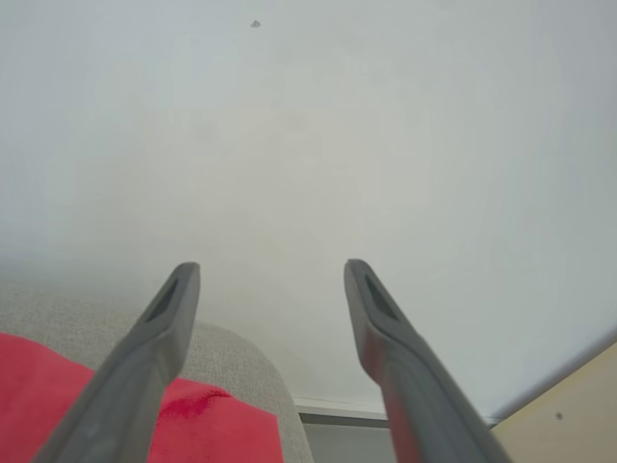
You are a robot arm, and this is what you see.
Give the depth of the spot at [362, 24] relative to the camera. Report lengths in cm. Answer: I'd estimate 29.9 centimeters.
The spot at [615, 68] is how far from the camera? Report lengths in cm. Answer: About 40.2 centimeters from the camera.
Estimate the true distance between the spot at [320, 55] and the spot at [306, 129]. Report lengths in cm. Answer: Straight line: 5.7 centimeters.
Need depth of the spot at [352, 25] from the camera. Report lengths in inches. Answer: Close to 11.7 inches.
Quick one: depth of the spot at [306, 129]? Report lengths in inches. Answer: The depth is 12.8 inches.
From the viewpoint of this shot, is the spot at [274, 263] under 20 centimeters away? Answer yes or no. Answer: No.
